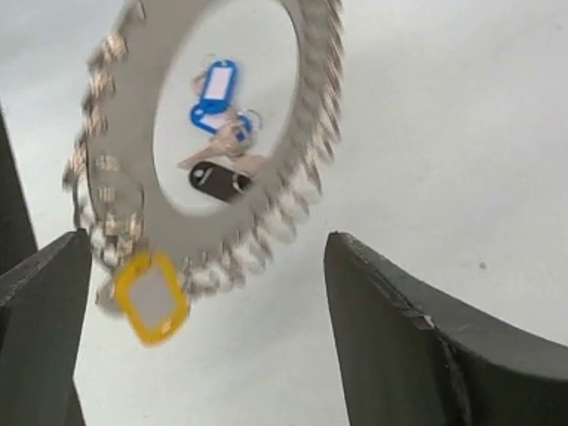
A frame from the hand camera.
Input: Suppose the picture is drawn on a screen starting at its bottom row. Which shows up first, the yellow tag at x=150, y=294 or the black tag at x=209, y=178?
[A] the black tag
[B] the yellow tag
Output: B
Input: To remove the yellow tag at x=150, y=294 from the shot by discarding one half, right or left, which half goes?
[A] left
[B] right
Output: A
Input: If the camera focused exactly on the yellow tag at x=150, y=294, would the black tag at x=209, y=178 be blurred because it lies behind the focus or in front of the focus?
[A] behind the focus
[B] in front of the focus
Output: A
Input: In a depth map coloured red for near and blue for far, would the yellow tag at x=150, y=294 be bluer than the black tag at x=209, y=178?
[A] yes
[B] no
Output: B
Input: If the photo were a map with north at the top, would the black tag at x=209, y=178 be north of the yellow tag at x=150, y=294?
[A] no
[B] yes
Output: B
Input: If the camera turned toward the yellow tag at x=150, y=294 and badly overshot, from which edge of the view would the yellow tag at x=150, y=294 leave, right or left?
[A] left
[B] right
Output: B
